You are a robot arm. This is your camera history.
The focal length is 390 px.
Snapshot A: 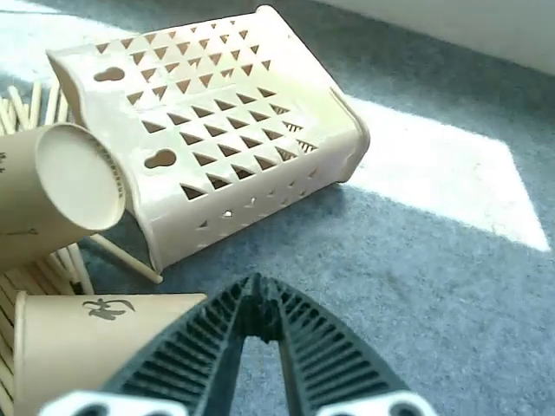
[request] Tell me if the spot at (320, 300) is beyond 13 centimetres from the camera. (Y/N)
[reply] Y
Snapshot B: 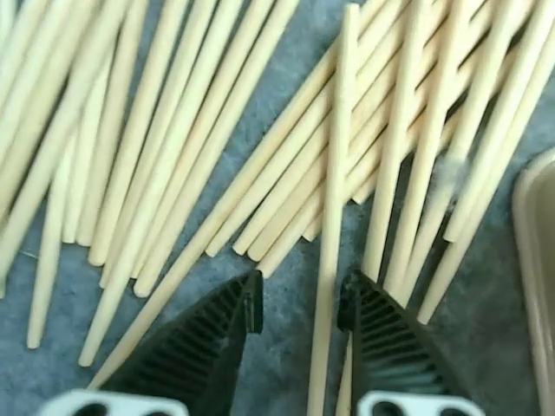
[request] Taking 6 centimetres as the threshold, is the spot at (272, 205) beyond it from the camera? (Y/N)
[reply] Y
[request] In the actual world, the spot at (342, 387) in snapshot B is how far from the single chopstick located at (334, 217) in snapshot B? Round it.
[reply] Roughly 6 centimetres in a straight line.
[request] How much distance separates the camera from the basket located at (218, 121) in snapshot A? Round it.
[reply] Roughly 25 centimetres.
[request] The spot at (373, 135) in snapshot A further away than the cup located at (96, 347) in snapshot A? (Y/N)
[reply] Y
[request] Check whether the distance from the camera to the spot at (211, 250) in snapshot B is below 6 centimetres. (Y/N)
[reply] N
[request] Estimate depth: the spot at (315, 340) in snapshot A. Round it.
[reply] Roughly 10 centimetres from the viewpoint.
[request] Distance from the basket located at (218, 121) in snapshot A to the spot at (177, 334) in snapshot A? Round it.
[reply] Best guess: 18 centimetres.
